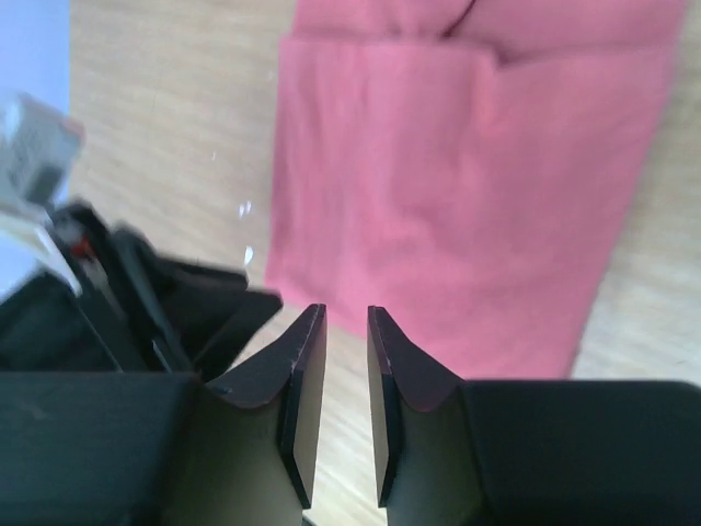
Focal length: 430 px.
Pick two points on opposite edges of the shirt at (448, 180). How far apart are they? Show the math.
True size ≈ 25.0 cm
Opposite edges: (273, 170), (631, 192)
Size in pixels = √((631 - 273)² + (192 - 170)²) = 359 px
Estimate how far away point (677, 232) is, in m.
0.21
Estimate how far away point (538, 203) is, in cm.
24.7
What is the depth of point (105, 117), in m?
0.47
